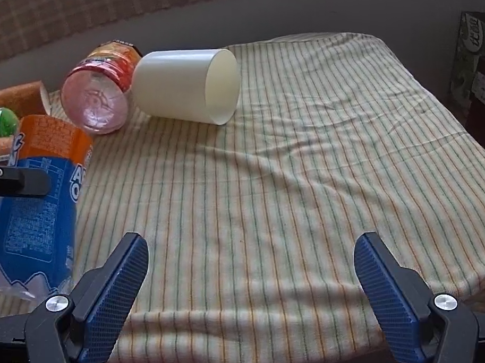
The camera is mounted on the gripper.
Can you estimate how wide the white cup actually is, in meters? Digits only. 0.067
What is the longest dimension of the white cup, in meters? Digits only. 0.111
